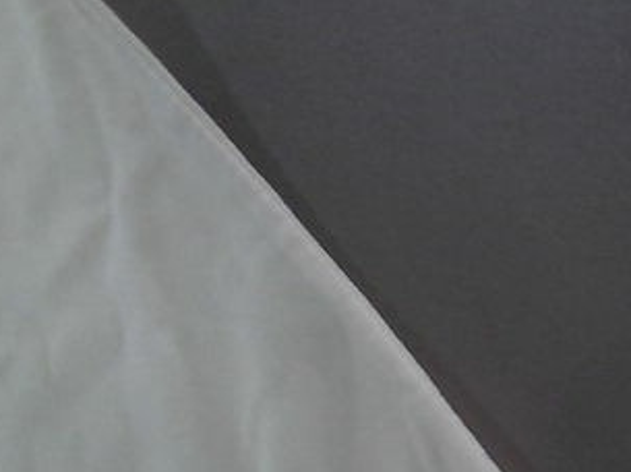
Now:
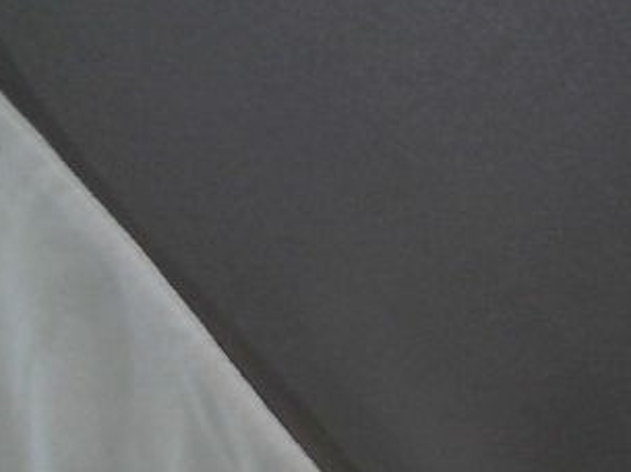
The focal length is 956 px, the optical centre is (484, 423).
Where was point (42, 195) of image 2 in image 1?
[276, 249]
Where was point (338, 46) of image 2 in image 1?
[569, 122]
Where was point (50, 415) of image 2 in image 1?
[278, 453]
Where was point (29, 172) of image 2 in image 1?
[265, 228]
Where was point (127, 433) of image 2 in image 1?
out of view
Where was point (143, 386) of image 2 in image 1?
[369, 431]
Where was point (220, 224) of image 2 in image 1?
[448, 283]
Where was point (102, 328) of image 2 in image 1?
[331, 375]
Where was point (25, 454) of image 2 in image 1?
out of view
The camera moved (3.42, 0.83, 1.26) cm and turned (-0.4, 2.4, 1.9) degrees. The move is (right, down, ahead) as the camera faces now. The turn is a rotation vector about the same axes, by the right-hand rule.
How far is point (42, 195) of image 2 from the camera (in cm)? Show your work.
Same point in image 1: (276, 249)
Lens distortion: small
Corrected for the turn = (276, 249) rotated by (0.4, -2.4, -1.9) degrees = (227, 248)
Shift in x = 227 − 42 = 185 px
Pixels from centre = 227 − 484 = -257 px
Depth = (focal length × move right − pixels from centre × move ahead) / shift = (956 × 3.42 − (-257) × 1.26) / 185 = (3269.52 − (-323.82)) / 185 = 3593.34 / 185 = 19.4 cm
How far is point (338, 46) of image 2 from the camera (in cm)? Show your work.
Same point in image 1: (569, 122)
Lens distortion: small
Corrected for the turn = (569, 122) rotated by (0.4, -2.4, -1.9) degrees = (519, 113)
Shift in x = 519 − 338 = 181 px
Pixels from centre = 519 − 484 = 35 px
Depth = (focal length × move right − pixels from centre × move ahead) / shift = (956 × 3.42 − 35 × 1.26) / 181 = (3269.52 − 44.1) / 181 = 3225.42 / 181 = 17.8 cm
